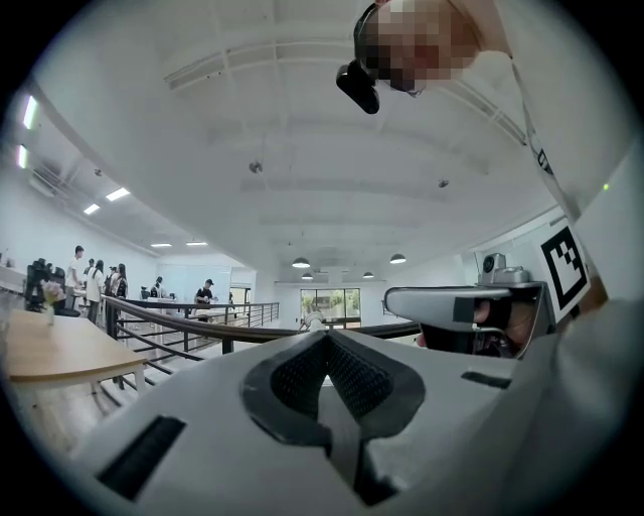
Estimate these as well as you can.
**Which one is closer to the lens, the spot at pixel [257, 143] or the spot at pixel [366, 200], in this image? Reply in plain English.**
Looking at the spot at pixel [257, 143] and the spot at pixel [366, 200], what sits nearer the lens is the spot at pixel [257, 143].

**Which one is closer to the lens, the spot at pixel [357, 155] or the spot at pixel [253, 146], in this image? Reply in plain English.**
Looking at the spot at pixel [357, 155] and the spot at pixel [253, 146], what sits nearer the lens is the spot at pixel [253, 146].

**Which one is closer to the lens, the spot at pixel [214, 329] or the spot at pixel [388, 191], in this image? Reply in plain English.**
Looking at the spot at pixel [214, 329] and the spot at pixel [388, 191], what sits nearer the lens is the spot at pixel [214, 329].

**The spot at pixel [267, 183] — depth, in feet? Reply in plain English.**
In this image, the depth of the spot at pixel [267, 183] is roughly 10.2 feet.

